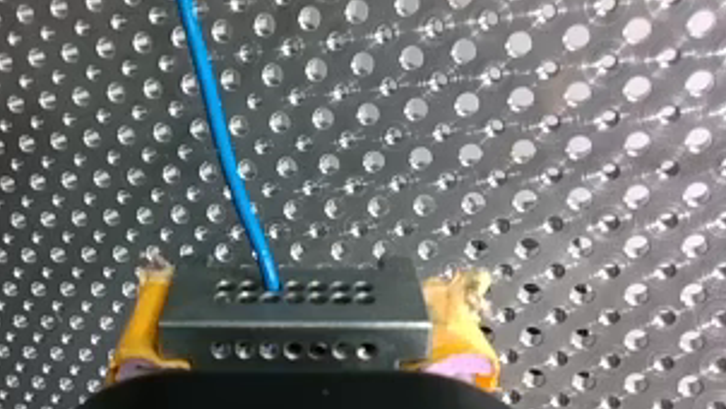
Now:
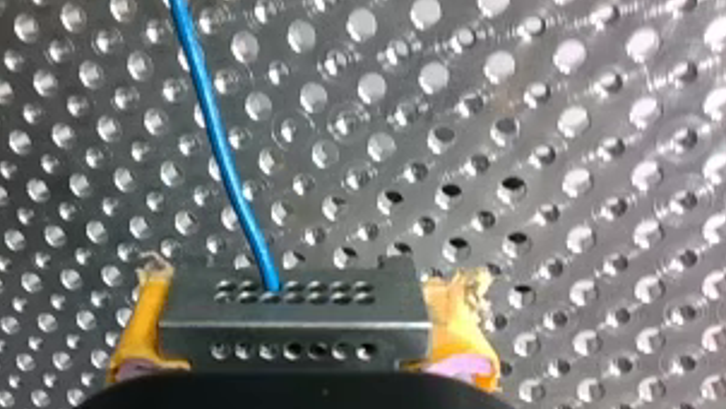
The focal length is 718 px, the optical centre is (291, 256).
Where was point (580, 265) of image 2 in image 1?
out of view
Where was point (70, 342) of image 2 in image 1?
out of view
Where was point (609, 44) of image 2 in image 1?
[667, 292]
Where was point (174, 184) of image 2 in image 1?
hidden
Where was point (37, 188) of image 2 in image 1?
hidden
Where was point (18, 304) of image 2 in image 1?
hidden
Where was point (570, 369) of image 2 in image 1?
out of view
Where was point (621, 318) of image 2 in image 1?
out of view
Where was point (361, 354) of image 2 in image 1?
moved
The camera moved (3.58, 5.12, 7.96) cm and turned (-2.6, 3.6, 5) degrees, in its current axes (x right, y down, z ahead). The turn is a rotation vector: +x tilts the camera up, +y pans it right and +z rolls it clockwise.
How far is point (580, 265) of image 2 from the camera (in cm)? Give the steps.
Same point in image 1: out of view, so can't triangulate
Depth ~ 24.3 cm
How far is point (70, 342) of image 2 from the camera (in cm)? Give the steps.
Same point in image 1: out of view, so can't triangulate
Depth ~ 32.4 cm
